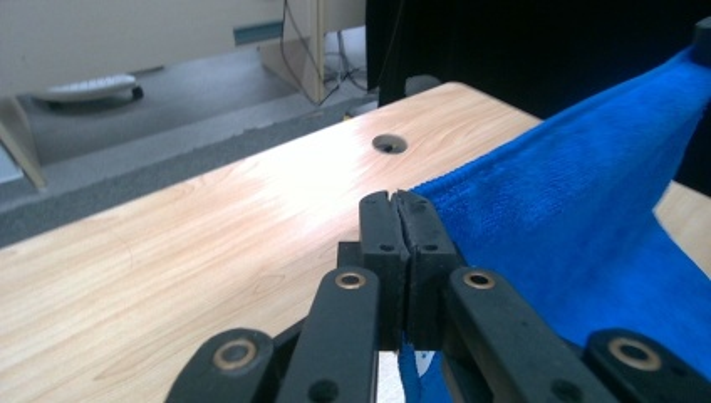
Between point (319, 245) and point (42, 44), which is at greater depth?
point (42, 44)
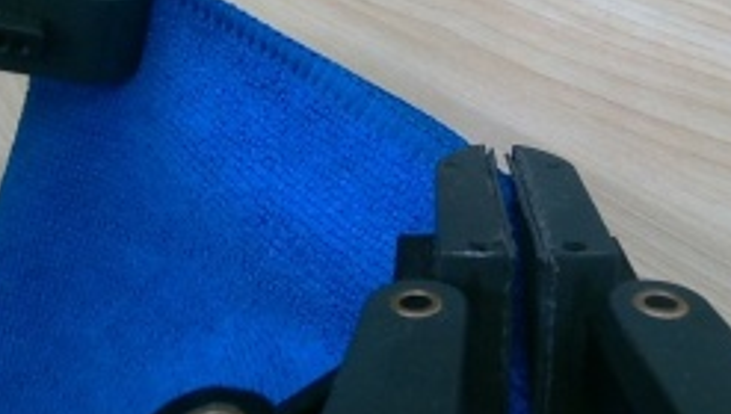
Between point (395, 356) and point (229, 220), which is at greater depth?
point (229, 220)
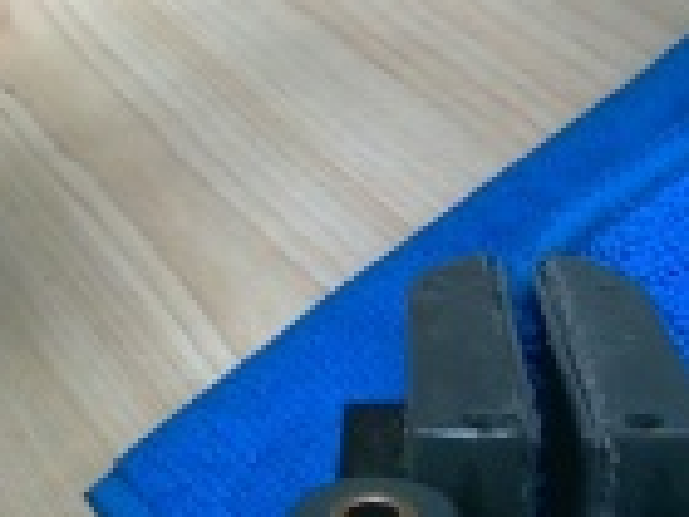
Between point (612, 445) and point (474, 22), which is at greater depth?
point (474, 22)
